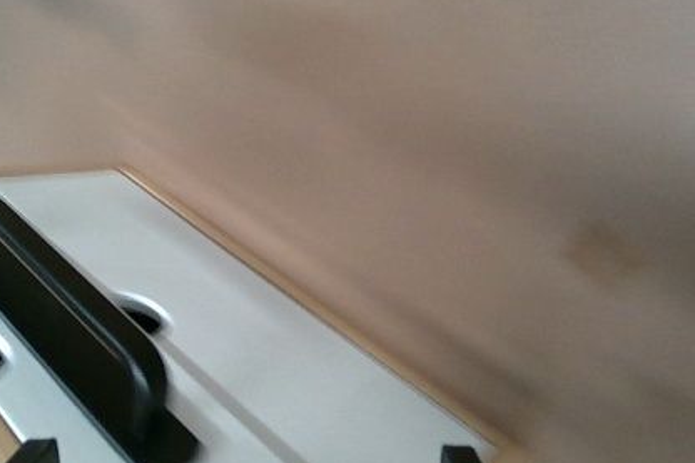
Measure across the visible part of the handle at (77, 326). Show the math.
Physical size ~ 3.8 cm
Edges: (40, 361), (107, 300)
Apparent size = sqrt((107 - 40)**2 + (361 - 300)**2) = 91 px
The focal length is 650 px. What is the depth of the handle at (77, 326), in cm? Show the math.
Distance = focal length * physical size / apparent size = 650 * 3.8 / 91 = 27.1 cm
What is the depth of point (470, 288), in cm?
31.8
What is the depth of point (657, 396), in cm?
26.9
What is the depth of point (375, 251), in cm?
35.1
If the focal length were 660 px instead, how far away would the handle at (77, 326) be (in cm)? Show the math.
Distance = focal length * physical size / apparent size = 660 * 3.8 / 91 = 27.6 cm
